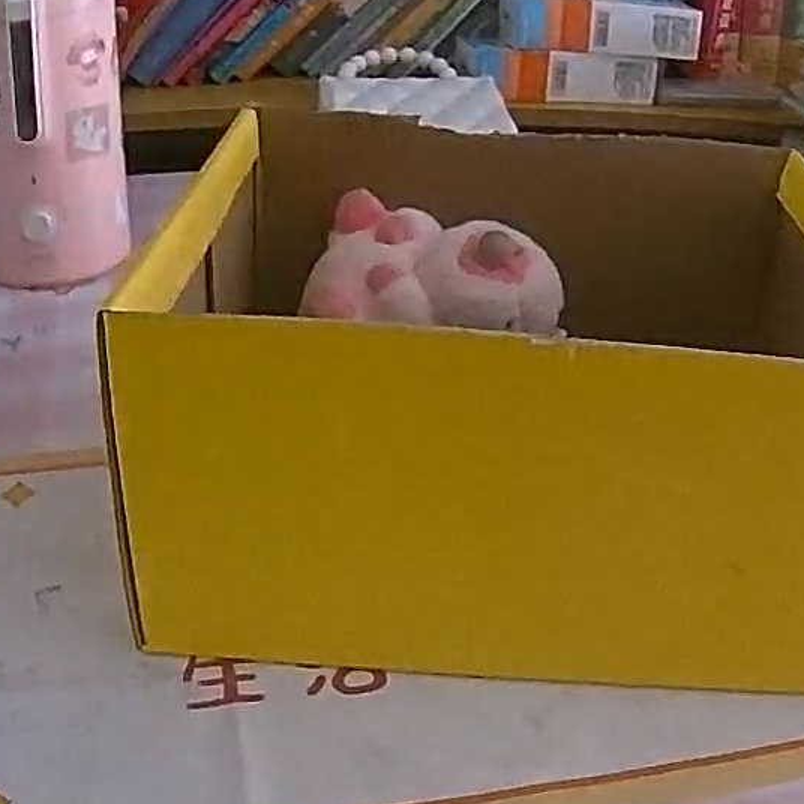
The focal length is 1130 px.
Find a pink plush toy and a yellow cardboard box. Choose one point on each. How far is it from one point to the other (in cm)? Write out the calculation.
Pink plush toy: at (393, 266), depth ≈ 42.3 cm
Yellow cardboard box: at (702, 489), depth ≈ 29.8 cm
Offset across the image ≈ 12.7 cm
Depth offset = 42.3 − 29.8 = 12.5 cm
Distance = √(offset across the image² + depth offset²) = √(12.7² + 12.5²) = 17.8 cm
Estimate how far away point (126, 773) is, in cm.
31.1
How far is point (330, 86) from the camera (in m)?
0.69
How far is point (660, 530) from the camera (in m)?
0.31
